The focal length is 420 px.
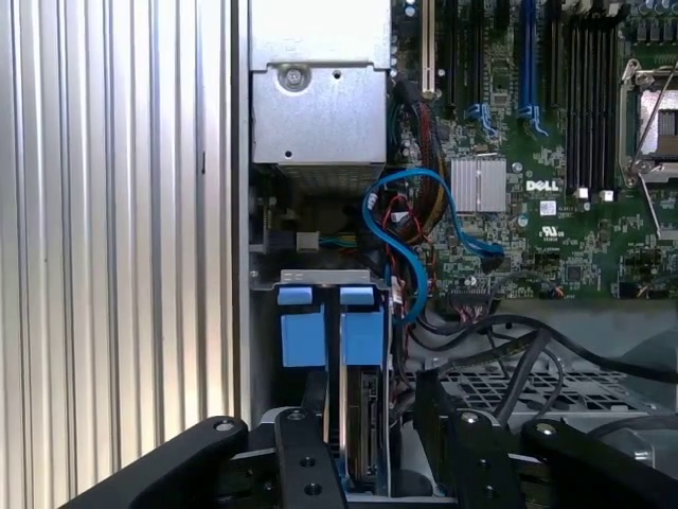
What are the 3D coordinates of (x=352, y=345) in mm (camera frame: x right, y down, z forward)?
(7, 42, 207)

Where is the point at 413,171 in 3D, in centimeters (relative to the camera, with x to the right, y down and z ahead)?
(4.2, -5.0, 23.6)

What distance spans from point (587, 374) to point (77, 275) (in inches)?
17.04

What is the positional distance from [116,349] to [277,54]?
0.287 meters

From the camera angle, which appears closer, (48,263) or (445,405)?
(445,405)

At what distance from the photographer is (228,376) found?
361 millimetres

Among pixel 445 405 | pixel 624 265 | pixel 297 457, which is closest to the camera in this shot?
pixel 297 457

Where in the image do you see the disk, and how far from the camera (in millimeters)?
(366, 425), 213 millimeters

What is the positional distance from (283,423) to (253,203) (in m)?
0.122

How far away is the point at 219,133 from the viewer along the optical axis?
0.358m

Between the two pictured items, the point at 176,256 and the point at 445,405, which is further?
the point at 176,256

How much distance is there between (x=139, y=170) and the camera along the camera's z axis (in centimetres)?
35.3

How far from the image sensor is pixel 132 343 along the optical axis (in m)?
0.356

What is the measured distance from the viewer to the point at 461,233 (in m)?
0.334

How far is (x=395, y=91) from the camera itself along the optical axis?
28.8 cm

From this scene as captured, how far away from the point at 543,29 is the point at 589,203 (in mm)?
145

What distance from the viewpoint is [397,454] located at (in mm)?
264

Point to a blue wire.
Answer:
[405,251]

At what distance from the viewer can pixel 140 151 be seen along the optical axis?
0.352m
